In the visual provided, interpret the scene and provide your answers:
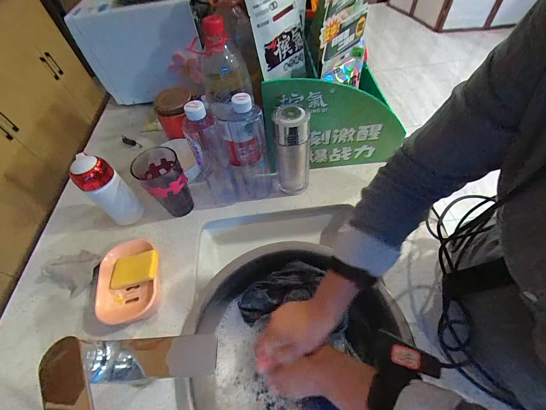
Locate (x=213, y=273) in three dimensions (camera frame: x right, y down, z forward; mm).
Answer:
(-135, 158, 593)

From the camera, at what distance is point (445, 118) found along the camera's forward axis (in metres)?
0.265

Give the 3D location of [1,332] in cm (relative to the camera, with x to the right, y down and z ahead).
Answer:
(-48.1, 22.6, 45.7)

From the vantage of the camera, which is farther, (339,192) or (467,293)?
(339,192)

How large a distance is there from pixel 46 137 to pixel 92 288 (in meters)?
1.448

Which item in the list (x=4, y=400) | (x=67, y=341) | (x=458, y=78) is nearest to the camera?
(x=67, y=341)

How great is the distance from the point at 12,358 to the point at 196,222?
36.7 cm

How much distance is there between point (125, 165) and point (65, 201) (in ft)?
0.563

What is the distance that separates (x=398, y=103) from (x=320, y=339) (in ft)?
7.623

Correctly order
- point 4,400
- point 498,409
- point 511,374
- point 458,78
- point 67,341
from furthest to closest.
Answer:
point 458,78 > point 4,400 > point 498,409 > point 511,374 > point 67,341

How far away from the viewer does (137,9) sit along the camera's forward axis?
624 millimetres

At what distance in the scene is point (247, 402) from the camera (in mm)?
432

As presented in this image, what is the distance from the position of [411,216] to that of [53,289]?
634 millimetres

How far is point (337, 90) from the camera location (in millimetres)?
474

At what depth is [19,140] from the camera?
1394 mm

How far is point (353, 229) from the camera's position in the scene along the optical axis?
338 millimetres

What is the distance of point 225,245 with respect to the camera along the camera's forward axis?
61.1cm

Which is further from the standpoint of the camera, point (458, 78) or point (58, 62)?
point (458, 78)

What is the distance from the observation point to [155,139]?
73.9cm

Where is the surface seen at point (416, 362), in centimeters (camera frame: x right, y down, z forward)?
(15.7, 17.3, 28.3)

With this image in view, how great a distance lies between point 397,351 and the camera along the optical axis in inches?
11.56

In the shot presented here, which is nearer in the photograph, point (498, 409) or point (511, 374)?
point (511, 374)

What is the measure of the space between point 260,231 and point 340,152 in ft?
0.843
